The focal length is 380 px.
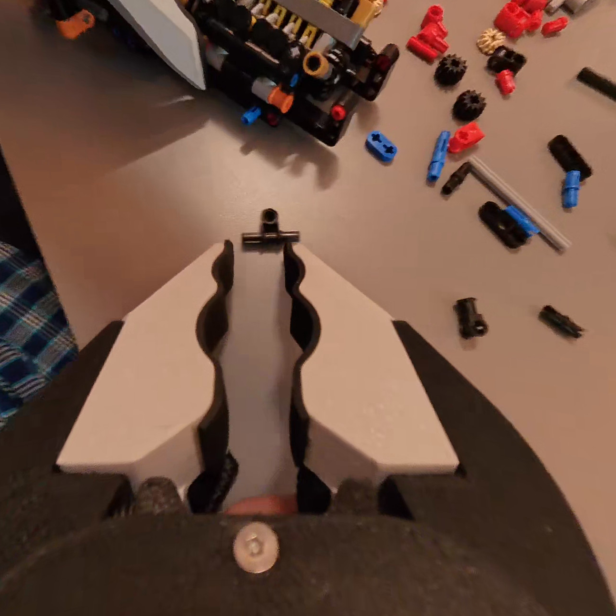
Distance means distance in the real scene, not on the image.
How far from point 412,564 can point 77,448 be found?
53mm

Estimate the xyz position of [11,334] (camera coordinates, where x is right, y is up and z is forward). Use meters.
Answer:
(-0.155, -0.013, 0.181)

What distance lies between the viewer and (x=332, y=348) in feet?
0.290

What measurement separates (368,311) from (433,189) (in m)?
0.100

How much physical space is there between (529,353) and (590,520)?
61mm

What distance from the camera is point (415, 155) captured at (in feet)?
0.582

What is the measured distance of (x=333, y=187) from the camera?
16.8 centimetres

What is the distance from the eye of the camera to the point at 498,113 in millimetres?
188

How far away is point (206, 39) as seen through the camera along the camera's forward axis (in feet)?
0.470

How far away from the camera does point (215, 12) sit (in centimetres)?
13.5

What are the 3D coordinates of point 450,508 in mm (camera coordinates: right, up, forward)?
(20, -29, 63)

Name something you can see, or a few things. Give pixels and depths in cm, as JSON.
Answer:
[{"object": "table", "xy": [375, 244], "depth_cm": 16.6}, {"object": "small black pin connector", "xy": [268, 229], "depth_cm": 15.6}]

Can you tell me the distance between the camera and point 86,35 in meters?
0.160

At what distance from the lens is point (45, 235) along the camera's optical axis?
0.143 metres
